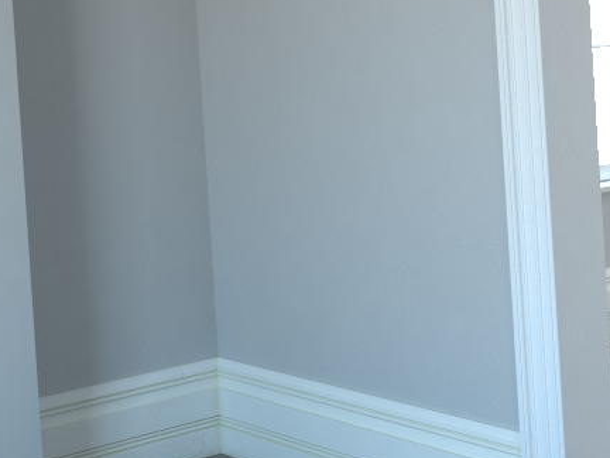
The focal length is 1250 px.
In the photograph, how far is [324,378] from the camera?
441 cm

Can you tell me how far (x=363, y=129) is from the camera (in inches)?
161

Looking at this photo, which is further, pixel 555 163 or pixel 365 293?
pixel 365 293

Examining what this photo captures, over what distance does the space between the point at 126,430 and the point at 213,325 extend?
1.76ft

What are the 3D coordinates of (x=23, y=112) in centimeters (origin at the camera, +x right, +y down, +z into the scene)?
(-98, -40, 429)

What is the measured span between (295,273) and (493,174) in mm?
1016

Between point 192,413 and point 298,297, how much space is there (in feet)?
2.23

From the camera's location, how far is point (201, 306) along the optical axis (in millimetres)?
4827

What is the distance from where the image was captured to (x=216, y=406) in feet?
15.9

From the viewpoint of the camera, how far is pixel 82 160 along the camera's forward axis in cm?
445

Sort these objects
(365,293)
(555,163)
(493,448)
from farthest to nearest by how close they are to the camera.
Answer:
(365,293)
(493,448)
(555,163)

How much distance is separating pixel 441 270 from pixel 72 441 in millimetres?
1487

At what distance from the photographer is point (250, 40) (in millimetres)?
4487

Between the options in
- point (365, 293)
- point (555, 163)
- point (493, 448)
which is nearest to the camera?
point (555, 163)

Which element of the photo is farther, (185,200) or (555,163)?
(185,200)

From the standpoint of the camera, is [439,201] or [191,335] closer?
[439,201]

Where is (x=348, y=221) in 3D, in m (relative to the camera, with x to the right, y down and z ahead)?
(0.14, -0.03, 4.21)

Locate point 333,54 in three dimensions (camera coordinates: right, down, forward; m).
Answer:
(0.10, -0.58, 4.15)

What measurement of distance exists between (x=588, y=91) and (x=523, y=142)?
0.25 metres

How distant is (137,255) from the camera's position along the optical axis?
4.63 m

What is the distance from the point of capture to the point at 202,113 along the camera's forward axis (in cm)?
477

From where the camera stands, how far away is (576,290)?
11.9 ft

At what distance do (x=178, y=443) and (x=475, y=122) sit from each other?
1.80 m
